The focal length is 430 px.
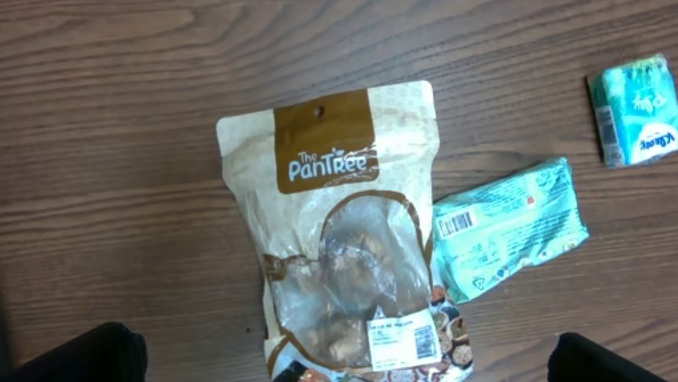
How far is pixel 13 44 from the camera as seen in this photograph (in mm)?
302

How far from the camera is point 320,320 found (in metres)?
0.307

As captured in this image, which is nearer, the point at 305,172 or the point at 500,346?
the point at 305,172

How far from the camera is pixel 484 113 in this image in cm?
33.5

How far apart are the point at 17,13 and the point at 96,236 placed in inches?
6.40

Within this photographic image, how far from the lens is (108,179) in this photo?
31.2cm

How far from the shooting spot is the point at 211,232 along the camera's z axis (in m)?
0.321

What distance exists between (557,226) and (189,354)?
0.289 metres

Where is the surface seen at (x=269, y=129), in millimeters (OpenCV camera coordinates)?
(-49, -43, 309)

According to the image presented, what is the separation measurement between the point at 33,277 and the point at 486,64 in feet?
1.217

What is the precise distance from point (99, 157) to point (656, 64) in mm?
413

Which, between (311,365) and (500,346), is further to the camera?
(500,346)

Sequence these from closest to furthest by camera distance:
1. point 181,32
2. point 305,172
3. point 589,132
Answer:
point 305,172 → point 181,32 → point 589,132

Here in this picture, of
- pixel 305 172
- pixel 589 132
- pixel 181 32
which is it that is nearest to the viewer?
pixel 305 172

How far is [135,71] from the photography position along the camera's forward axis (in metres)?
0.310

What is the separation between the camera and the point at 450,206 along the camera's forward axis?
0.317 metres

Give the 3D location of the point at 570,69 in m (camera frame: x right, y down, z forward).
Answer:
(0.184, -0.096, 0.340)

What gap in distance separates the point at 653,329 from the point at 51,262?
0.483 metres

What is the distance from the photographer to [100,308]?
0.316 meters

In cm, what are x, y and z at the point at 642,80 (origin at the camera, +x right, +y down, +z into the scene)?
(22.5, -8.2, 31.5)

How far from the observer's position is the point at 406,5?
325 mm

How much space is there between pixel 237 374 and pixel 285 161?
0.169 m

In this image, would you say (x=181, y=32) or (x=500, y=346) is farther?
(x=500, y=346)
